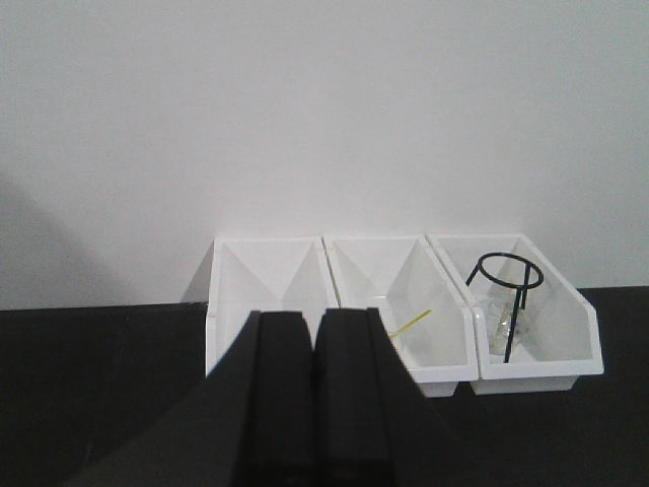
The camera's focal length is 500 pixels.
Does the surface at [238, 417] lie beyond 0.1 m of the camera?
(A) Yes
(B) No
(B) No
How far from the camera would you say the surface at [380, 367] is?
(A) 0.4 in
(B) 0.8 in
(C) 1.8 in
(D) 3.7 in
(D) 3.7 in
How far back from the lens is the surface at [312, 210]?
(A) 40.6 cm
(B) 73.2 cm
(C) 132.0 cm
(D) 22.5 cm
(B) 73.2 cm
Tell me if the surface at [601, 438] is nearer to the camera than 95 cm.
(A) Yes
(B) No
(A) Yes
